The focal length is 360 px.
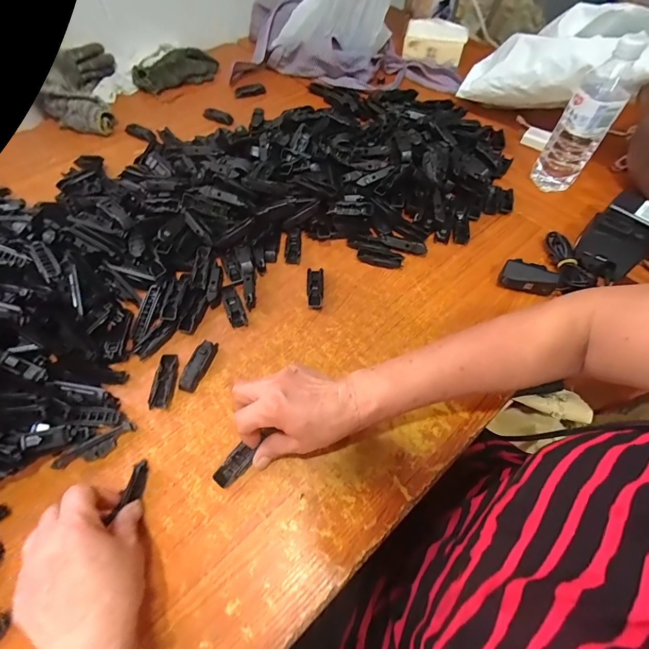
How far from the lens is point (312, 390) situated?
34.5cm

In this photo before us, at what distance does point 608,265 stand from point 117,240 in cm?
67.7

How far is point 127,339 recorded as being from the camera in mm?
452

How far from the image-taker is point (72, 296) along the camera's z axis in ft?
1.36

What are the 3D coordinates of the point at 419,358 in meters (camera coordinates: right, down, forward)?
(0.090, 0.032, 0.345)

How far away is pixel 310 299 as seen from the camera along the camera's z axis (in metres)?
0.49

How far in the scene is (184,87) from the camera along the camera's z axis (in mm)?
756

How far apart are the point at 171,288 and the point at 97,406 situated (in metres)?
0.16

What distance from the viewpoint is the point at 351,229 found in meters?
0.54

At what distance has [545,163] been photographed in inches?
24.15

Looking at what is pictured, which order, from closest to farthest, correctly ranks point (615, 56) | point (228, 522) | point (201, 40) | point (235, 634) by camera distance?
1. point (235, 634)
2. point (228, 522)
3. point (615, 56)
4. point (201, 40)

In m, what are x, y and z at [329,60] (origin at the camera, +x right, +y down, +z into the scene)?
(0.011, -0.559, 0.765)

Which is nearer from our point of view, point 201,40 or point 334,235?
point 334,235

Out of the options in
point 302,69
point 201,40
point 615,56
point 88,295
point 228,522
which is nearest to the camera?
point 228,522

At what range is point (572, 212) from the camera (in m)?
0.59

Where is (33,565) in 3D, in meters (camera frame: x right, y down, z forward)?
(-0.214, 0.178, 0.266)

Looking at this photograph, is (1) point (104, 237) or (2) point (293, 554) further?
(1) point (104, 237)

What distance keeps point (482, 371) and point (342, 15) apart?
2.537 ft

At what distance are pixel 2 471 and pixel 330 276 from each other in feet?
1.37

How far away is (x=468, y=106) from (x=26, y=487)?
0.94m

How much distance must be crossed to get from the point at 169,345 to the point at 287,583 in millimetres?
298

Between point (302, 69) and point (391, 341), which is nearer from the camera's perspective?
point (391, 341)

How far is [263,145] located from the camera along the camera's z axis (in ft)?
1.89
